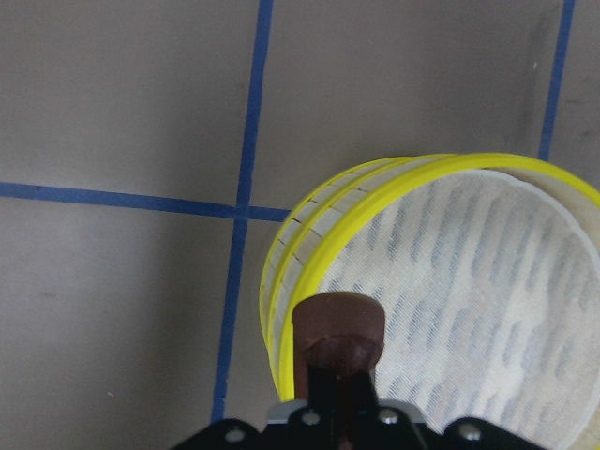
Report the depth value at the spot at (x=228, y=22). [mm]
Estimated at 311 millimeters.
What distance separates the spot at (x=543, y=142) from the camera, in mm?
The spot at (x=543, y=142) sits about 363 millimeters away.
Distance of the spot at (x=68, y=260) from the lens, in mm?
Approximately 312 millimeters.
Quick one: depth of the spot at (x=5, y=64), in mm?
Estimated at 291 millimeters.
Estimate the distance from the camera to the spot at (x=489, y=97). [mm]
Roughly 350 millimeters from the viewpoint.
